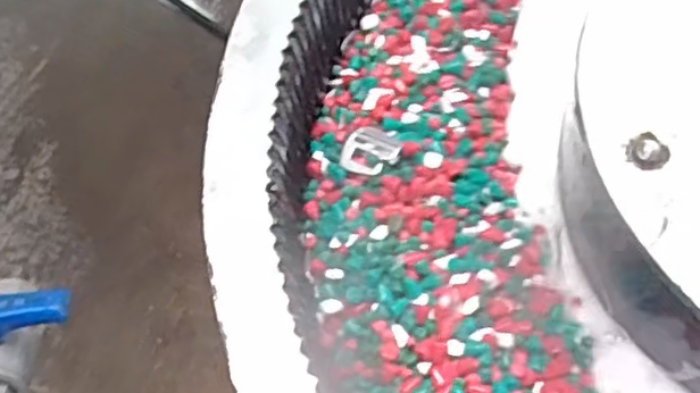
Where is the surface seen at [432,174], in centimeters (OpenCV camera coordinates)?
(7.1, -1.9, 60.4)

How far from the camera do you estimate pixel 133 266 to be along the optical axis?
1.506 metres

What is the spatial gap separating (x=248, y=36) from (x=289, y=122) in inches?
2.92

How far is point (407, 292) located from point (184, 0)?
1.411m

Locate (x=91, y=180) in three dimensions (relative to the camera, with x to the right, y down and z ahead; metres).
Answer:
(-0.581, -0.037, 1.581)

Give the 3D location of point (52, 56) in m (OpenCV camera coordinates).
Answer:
(-0.722, -0.341, 1.709)

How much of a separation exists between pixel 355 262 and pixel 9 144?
1.349 m

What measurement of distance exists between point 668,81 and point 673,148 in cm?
5.3

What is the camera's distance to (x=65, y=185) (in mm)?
1582

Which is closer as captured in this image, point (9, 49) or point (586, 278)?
point (586, 278)

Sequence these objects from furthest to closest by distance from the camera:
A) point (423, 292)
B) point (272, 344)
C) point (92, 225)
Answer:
point (92, 225), point (423, 292), point (272, 344)

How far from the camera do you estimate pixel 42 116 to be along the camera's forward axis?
5.476 feet

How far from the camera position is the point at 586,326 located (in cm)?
56.0

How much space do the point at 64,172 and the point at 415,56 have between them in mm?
1181

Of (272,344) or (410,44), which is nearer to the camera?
(272,344)

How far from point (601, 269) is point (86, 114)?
1.377 meters

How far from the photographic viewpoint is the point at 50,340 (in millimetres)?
1378

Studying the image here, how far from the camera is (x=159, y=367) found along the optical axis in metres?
1.403

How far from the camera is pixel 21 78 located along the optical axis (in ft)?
5.621

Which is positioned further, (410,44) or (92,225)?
(92,225)

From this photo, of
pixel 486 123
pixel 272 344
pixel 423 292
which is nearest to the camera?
pixel 272 344

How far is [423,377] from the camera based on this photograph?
526 mm

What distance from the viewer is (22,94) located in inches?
67.07
